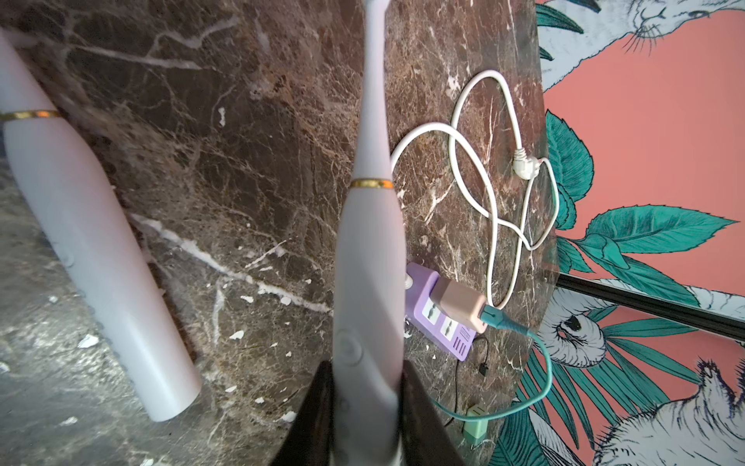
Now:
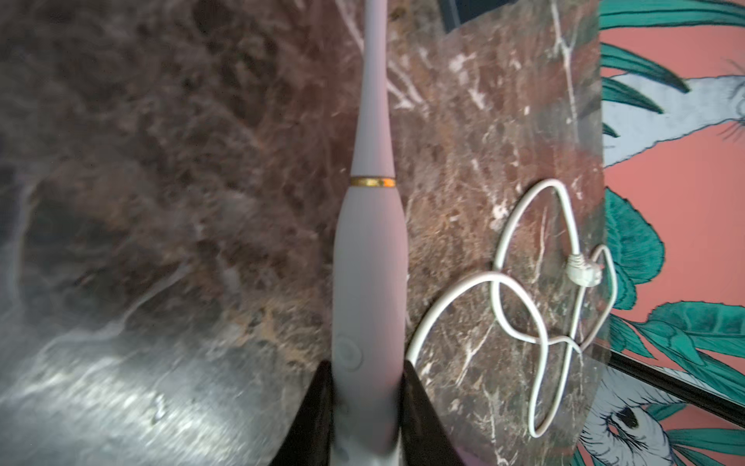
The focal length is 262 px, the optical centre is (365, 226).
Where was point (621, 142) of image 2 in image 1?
[555, 64]
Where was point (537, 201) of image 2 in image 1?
[484, 89]
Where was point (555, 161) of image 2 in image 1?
[498, 59]
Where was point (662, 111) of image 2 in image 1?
[583, 31]
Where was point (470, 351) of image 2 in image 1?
[435, 198]
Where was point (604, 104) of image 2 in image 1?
[540, 28]
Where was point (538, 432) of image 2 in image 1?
[496, 307]
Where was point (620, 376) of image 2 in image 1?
[567, 293]
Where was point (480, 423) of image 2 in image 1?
[446, 271]
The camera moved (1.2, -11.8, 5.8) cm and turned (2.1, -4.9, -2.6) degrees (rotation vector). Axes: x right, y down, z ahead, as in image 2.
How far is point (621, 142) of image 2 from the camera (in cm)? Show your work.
In image 1: (555, 64)
Lens distortion: small, but non-square pixels can throw off triangulation
Depth by eye ~ 37.6 cm
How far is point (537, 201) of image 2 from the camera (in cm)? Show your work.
In image 1: (484, 89)
Lens distortion: small, but non-square pixels can throw off triangulation
Depth by eye ~ 26.2 cm
